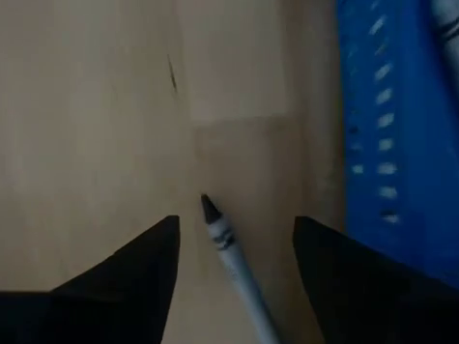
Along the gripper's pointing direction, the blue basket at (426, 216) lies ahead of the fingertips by 20 mm.
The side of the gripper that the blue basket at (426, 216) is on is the right.
